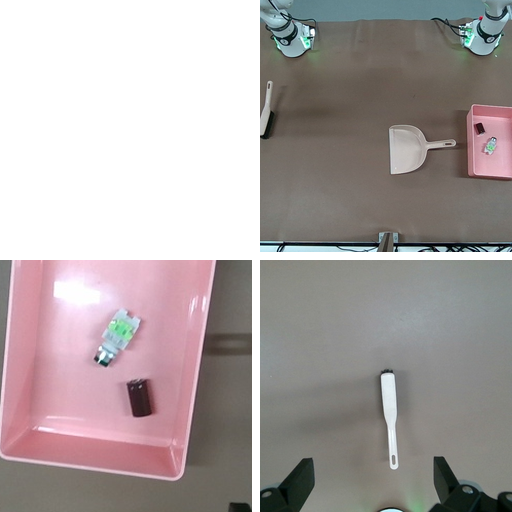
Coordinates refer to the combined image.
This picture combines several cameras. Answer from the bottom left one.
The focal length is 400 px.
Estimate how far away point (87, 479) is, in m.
0.61
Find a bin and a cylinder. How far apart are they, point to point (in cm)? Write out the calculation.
Bin: at (69, 403), depth ~ 59.6 cm
Cylinder: at (139, 397), depth ~ 57.5 cm
Offset in the image plane ~ 10.5 cm
Depth offset = 59.6 - 57.5 = 2.1 cm
Total distance = sqrt(offset in the image plane**2 + depth offset**2) = sqrt(10.5**2 + 2.1**2) = 10.7 cm
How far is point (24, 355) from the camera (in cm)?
54.5
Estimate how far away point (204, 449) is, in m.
0.60
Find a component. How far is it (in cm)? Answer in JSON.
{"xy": [115, 338], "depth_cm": 55.0}
